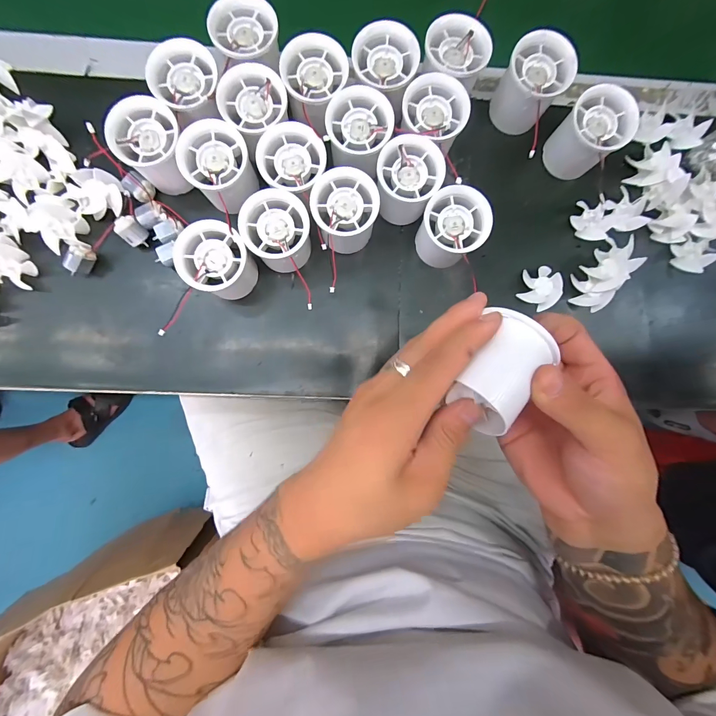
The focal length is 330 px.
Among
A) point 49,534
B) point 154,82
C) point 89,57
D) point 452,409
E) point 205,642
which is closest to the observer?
point 452,409

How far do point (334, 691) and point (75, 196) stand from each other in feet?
1.409

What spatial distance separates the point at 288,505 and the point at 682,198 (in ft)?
1.454

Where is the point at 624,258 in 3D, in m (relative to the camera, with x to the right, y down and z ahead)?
(0.255, -0.095, 0.314)

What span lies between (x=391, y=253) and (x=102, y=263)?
27.7 cm

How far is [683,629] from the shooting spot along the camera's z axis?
0.223 m

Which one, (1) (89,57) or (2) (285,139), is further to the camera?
(1) (89,57)

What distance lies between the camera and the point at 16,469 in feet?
3.649

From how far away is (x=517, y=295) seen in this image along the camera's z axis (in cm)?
32.5

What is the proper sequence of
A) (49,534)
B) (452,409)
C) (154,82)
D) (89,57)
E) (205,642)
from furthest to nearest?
(49,534), (89,57), (154,82), (205,642), (452,409)

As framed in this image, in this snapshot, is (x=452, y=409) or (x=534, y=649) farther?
(x=534, y=649)

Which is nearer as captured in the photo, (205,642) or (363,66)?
(205,642)

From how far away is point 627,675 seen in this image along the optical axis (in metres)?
0.214

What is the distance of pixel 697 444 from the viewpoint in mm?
981

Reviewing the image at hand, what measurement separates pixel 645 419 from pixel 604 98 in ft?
3.910

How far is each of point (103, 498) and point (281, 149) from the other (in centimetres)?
164.2

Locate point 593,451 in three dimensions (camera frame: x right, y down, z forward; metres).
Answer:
(0.127, 0.051, 0.177)

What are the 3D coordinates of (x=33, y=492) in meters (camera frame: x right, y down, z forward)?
(-1.152, 0.479, 1.165)

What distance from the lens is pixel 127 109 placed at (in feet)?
0.874

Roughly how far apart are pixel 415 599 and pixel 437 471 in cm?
14.2

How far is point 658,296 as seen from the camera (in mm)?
332

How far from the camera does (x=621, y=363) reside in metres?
0.343

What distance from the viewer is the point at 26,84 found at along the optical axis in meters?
0.309
